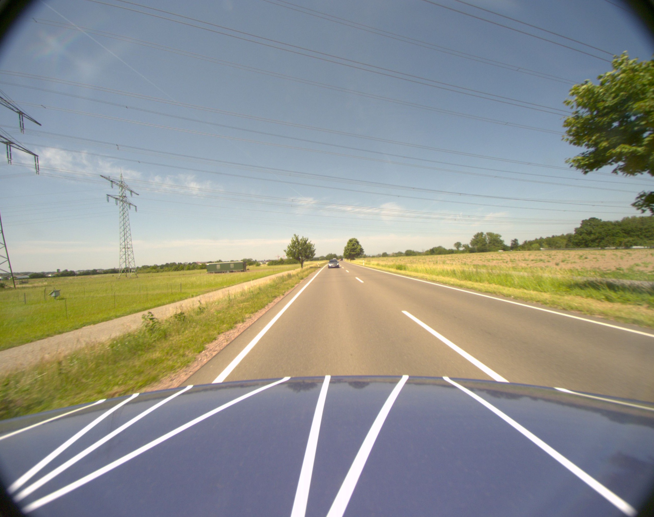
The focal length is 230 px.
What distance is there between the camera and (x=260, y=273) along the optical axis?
4548 cm

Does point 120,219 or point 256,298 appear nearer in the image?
point 256,298

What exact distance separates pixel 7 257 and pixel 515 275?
226ft

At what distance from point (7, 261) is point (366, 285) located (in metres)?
61.2

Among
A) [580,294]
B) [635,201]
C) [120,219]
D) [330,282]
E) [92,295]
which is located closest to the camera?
[635,201]

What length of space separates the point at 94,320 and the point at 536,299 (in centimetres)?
1954

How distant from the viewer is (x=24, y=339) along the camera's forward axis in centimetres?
909

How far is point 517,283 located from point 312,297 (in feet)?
30.7

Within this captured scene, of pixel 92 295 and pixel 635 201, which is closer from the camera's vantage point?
pixel 635 201

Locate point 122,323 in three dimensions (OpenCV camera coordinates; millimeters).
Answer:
(-9971, 3034, 11122)

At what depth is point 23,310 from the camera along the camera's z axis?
16250 mm

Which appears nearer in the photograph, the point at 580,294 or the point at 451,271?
the point at 580,294

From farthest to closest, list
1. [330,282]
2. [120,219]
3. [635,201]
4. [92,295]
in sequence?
[120,219]
[92,295]
[330,282]
[635,201]

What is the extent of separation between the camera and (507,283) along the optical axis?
10894 millimetres

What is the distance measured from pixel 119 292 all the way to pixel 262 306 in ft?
88.2

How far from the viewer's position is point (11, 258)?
127 feet

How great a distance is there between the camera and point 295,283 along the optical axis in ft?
53.7

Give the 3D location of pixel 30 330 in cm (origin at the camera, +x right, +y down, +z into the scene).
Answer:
(-1344, 313, 1037)

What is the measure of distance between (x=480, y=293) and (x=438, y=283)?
3.77 meters

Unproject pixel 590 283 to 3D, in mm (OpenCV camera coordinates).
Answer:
(10597, 897, 9283)

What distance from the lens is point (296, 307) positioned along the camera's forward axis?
8070mm

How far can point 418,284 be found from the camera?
1290 centimetres

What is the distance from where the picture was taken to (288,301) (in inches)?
363
